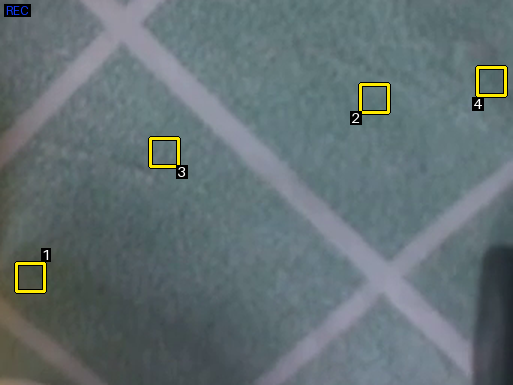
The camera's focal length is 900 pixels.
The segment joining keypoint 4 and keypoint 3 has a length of 4.9 centimeters.
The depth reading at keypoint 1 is 14.2 centimeters.
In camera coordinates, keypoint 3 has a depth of 13.6 centimeters.
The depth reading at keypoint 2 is 13.1 centimeters.
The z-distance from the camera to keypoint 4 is 12.8 centimeters.
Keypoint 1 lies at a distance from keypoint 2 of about 6.0 centimeters.
